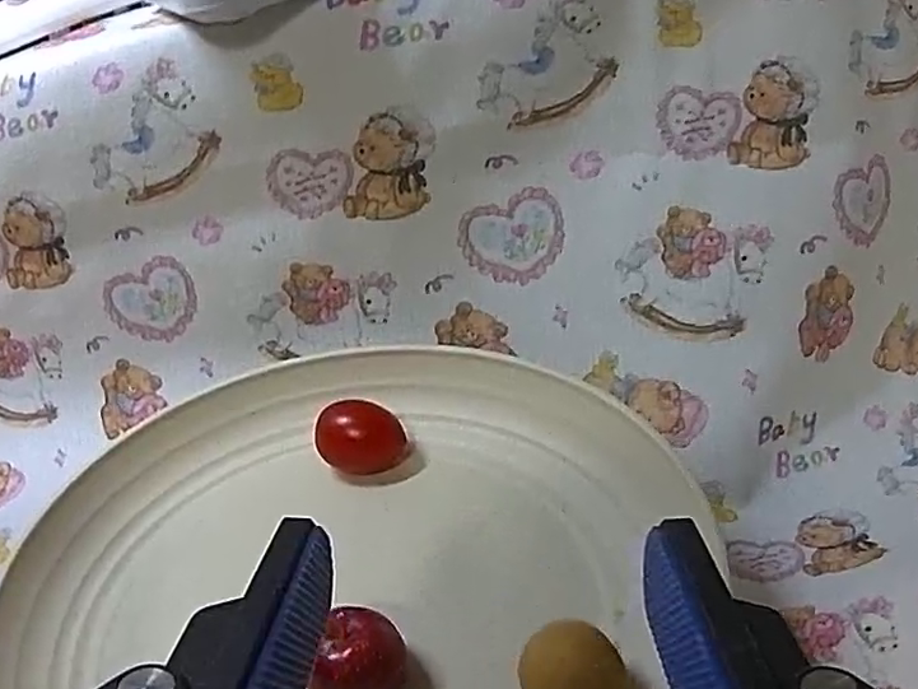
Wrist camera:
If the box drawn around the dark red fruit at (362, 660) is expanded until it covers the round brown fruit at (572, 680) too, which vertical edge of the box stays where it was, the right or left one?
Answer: left
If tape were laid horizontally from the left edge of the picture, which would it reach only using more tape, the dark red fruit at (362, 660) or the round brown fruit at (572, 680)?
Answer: the round brown fruit
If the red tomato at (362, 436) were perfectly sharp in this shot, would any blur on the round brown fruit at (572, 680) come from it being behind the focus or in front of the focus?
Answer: in front of the focus
